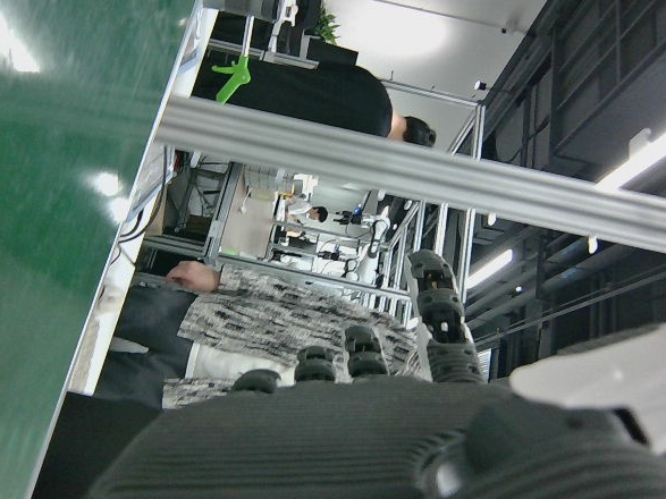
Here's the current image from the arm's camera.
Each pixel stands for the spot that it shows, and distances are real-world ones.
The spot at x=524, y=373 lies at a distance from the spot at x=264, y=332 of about 1323 mm.
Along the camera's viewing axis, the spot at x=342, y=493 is 75 mm out.
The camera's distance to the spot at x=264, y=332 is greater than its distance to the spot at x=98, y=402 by 636 mm.
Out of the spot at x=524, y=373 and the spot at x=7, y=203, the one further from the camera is the spot at x=7, y=203.
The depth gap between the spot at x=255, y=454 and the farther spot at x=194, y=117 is 562 mm.
